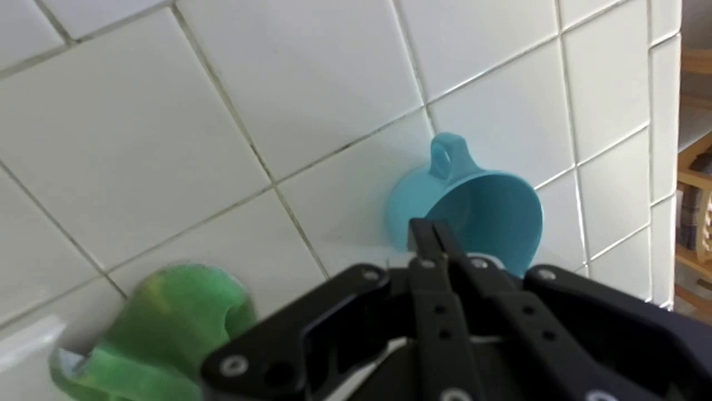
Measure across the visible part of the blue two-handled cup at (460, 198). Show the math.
Actual size: about 9.4 cm
Edge pixels: (396, 184), (542, 217)
Size in the image = sqrt((542 - 396)^2 + (217 - 184)^2) = 150 px
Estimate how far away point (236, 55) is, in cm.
21.9
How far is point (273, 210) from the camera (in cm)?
26.1
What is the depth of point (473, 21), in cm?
25.8
